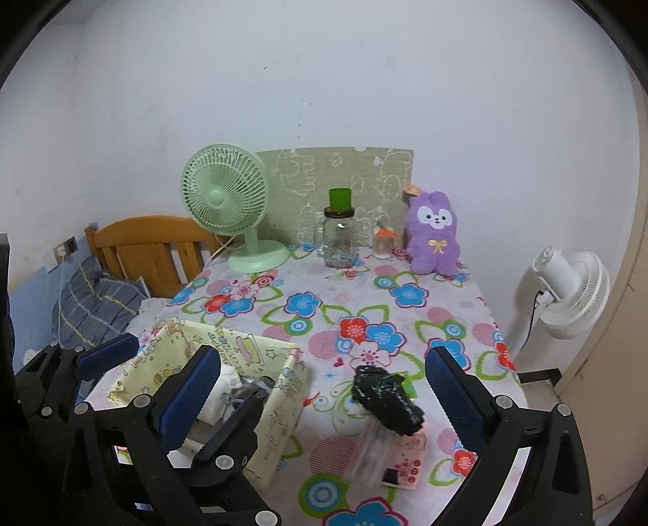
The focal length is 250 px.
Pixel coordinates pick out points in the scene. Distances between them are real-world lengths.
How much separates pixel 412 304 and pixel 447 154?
0.41m

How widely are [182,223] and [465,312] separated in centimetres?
86.6

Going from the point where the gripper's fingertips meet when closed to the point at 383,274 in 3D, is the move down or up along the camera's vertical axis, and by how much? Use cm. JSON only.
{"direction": "up", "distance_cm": 4.2}

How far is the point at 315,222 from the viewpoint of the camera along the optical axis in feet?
2.35

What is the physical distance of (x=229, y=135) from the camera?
613mm

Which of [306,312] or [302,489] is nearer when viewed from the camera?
[302,489]

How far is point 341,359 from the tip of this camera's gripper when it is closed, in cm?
25.7

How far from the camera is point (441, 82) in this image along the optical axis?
0.44 meters

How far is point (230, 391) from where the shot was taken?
27.4 cm

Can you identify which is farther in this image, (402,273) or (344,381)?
(402,273)

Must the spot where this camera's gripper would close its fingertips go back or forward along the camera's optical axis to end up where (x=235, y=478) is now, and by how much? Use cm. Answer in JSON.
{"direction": "back", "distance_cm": 6.8}

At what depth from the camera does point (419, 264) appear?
0.56m

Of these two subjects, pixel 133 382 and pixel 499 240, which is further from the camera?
pixel 499 240

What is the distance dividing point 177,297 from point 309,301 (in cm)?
32.7

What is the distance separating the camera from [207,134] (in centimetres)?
61.6

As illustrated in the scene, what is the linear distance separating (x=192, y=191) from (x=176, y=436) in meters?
0.53

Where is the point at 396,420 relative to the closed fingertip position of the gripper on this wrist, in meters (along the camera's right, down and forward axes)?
(0.078, 0.115, 0.095)

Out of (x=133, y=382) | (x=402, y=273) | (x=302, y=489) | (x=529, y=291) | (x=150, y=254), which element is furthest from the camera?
(x=150, y=254)

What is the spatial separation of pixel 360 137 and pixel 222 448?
0.67 m

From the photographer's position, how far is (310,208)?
0.70 meters

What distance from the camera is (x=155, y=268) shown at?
2.914 feet

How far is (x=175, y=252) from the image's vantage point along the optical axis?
0.85 meters

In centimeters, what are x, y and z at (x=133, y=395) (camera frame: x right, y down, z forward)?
(-23.5, 14.8, 21.8)

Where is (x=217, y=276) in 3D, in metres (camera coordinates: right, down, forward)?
(-0.271, -0.002, 0.609)

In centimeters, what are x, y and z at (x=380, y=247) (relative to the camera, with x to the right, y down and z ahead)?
(15.2, -7.8, 63.7)

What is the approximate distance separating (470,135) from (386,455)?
715mm

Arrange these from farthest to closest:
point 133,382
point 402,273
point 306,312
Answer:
point 402,273, point 306,312, point 133,382
